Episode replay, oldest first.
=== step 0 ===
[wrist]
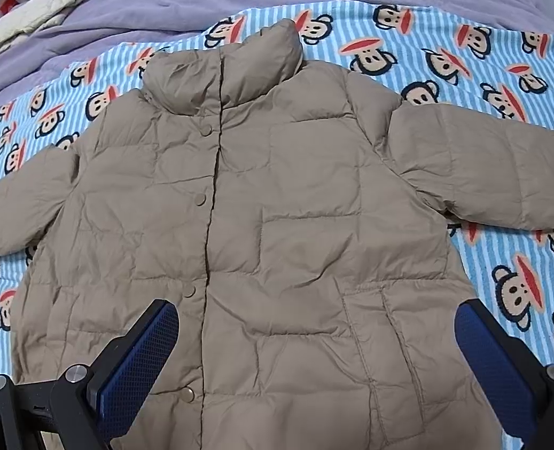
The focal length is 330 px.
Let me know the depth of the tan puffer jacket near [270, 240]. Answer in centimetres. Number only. 32.6
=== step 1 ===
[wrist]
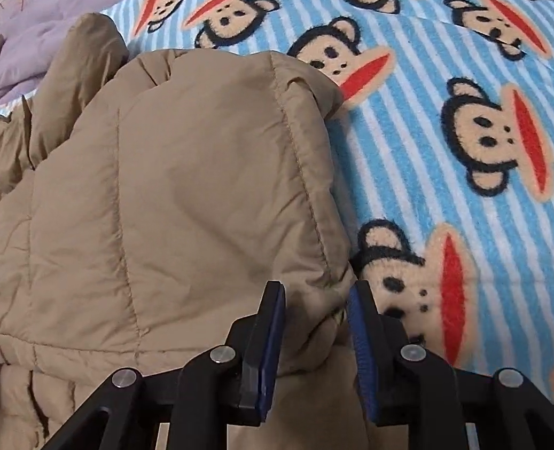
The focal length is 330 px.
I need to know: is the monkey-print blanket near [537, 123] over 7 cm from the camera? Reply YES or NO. YES.
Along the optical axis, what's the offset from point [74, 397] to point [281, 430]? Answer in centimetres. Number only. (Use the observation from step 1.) -4.5
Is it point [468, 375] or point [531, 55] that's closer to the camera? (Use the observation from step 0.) point [468, 375]
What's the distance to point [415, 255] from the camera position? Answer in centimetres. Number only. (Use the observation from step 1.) 15.1
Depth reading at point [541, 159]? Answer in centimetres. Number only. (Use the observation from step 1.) 14.1
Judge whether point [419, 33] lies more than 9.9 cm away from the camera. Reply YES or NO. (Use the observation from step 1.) YES.
